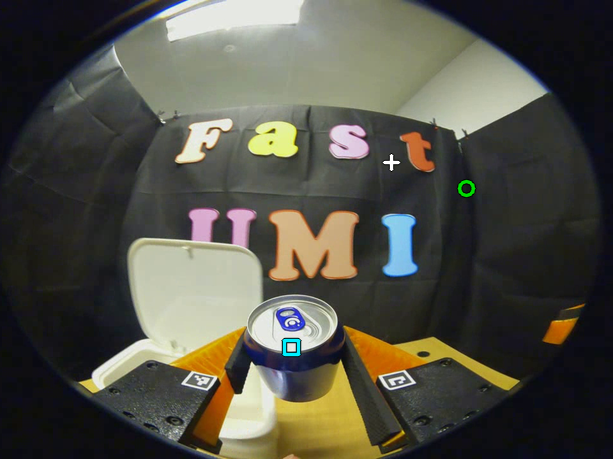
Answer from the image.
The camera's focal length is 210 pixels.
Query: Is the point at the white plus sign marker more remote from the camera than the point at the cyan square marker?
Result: yes
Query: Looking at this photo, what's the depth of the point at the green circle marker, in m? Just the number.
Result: 0.743
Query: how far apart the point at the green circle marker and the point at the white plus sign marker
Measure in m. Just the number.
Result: 0.431
